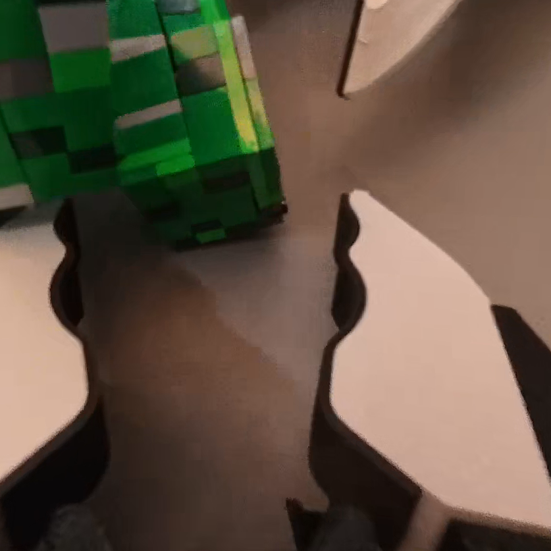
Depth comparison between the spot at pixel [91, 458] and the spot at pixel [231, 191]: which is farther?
spot at pixel [231, 191]
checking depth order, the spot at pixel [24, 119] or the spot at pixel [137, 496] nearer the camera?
spot at pixel [24, 119]
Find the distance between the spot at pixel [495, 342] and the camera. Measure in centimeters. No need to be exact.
9
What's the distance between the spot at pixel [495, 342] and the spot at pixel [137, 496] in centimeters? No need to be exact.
9
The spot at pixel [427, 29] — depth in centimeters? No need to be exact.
12
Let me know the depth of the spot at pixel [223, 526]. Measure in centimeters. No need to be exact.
14
